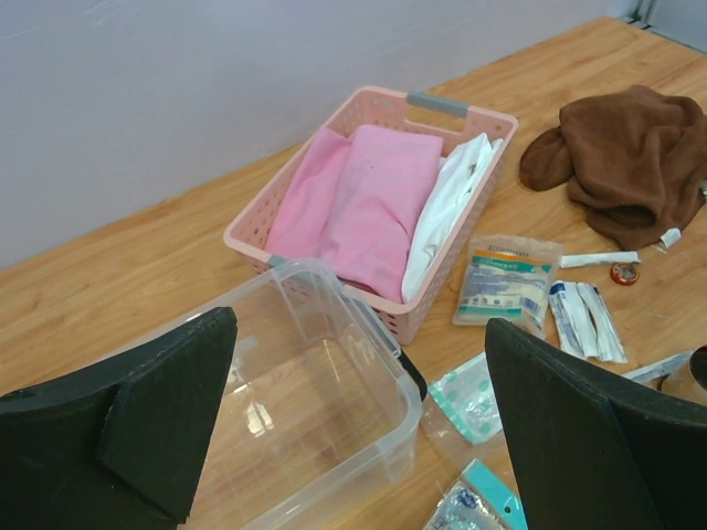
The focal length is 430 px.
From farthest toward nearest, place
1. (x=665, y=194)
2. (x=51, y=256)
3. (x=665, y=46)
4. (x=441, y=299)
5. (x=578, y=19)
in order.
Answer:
(x=578, y=19) → (x=665, y=46) → (x=51, y=256) → (x=665, y=194) → (x=441, y=299)

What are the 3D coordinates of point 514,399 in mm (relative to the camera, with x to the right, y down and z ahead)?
(43, 36, 119)

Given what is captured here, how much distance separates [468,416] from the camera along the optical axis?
374mm

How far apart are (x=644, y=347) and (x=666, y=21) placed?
0.715 m

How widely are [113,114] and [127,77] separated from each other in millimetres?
46

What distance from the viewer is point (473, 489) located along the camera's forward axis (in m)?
0.331

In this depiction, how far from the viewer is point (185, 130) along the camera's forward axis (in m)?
0.547

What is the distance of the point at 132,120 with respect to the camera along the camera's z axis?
19.98 inches

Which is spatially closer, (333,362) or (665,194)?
(333,362)

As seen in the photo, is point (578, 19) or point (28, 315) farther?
point (578, 19)

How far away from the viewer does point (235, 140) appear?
0.591 m

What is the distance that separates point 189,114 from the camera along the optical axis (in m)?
0.535

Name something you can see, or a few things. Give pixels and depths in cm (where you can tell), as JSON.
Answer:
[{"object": "kit box", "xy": [287, 387], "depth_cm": 41.2}, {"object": "clear box", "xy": [298, 407]}]

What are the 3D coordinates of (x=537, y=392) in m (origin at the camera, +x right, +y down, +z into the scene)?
(0.043, 0.030, 0.104)

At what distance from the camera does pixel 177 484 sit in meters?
0.105

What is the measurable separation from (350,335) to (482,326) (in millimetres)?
151

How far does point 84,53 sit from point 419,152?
1.207 ft

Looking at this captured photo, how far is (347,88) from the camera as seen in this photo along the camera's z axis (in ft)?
2.043
